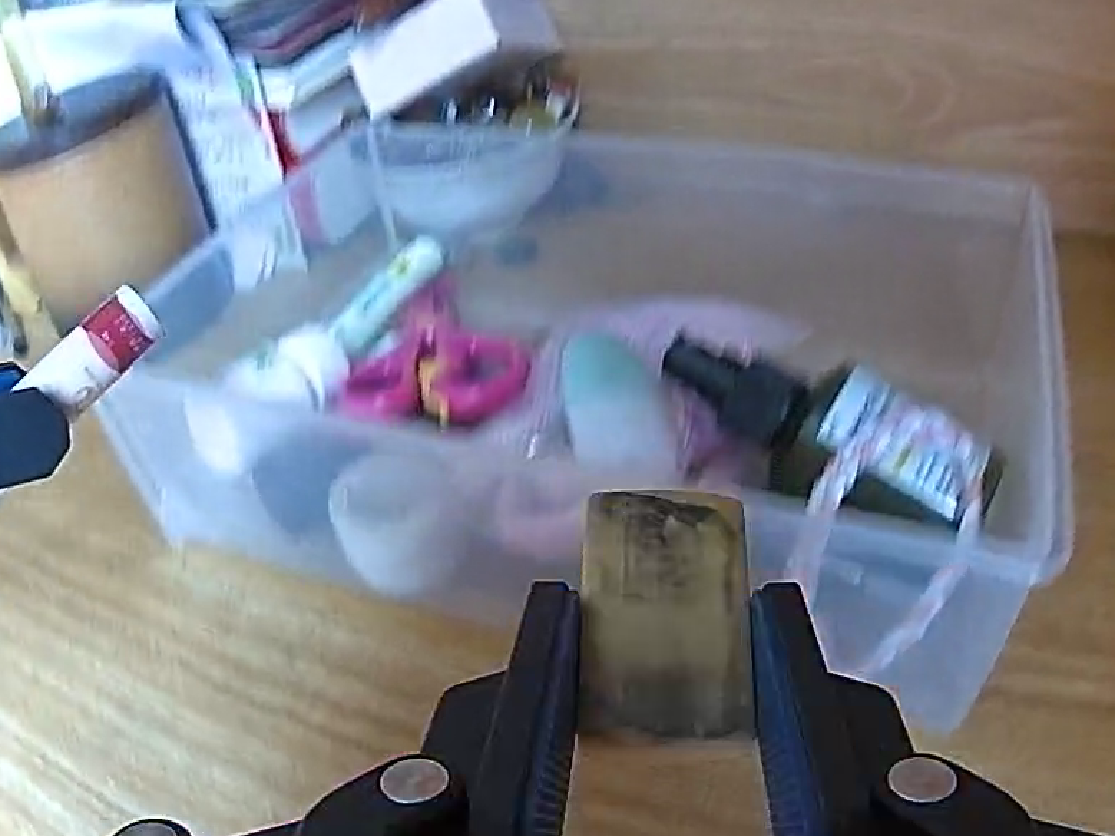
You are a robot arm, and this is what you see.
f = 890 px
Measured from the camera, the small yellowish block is 4.6 inches away.
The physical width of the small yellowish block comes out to 0.9 inches.
